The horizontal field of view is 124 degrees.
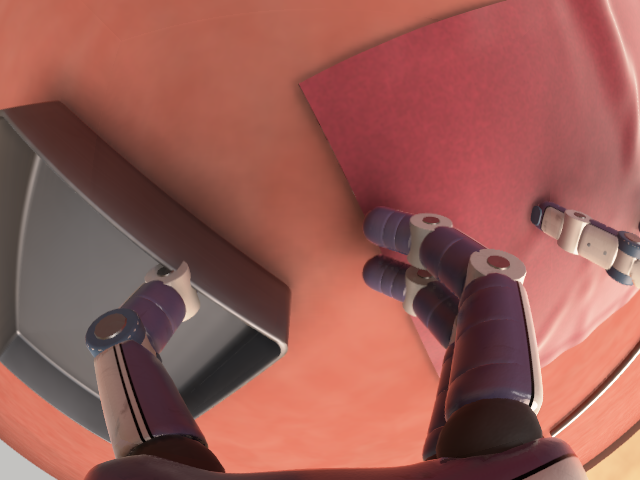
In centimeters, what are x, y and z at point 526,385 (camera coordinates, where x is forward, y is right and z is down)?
(3.7, 3.5, 2.5)

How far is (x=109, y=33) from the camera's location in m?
0.093

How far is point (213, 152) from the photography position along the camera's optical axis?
0.414 ft

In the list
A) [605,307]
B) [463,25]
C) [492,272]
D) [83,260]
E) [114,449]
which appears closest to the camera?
[114,449]

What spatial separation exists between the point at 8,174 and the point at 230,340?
17.2 centimetres

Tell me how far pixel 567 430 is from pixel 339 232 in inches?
26.79

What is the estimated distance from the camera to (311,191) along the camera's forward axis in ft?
0.448

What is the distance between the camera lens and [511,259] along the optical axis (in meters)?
0.073

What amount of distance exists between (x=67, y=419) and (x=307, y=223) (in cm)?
48.4

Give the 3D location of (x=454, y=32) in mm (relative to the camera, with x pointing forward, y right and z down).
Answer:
(98, 59, -91)

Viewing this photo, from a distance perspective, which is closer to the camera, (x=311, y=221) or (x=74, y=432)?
(x=311, y=221)

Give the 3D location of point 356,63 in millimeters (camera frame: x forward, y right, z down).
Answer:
(105, 15, -72)

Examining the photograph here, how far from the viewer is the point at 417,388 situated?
21.1 centimetres

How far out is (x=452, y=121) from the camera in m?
0.119

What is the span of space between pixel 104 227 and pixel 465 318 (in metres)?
0.175

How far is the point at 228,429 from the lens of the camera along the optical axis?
0.236 metres

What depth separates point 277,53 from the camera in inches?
4.24

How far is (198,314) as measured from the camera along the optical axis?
6.46 inches

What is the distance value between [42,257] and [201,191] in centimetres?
14.4

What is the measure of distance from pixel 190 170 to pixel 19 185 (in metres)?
0.121

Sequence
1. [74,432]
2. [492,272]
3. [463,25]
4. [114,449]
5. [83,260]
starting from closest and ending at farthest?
[114,449]
[492,272]
[463,25]
[83,260]
[74,432]

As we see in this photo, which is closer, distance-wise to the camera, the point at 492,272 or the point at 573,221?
the point at 492,272

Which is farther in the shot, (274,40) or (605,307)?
(605,307)
